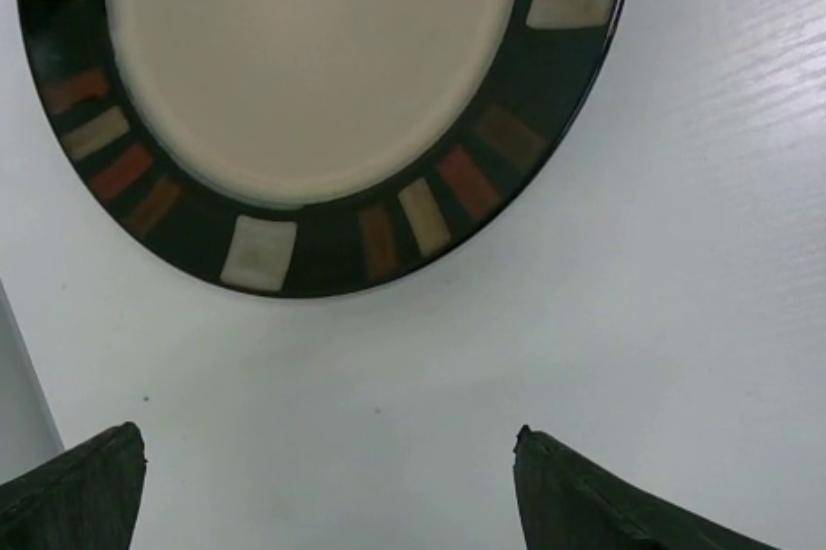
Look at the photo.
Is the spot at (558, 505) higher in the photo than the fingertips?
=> no
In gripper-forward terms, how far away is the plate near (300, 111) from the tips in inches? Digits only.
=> 6.1
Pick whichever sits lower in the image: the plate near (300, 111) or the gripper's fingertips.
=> the gripper's fingertips
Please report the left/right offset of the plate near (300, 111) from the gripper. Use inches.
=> 0.6 to the left
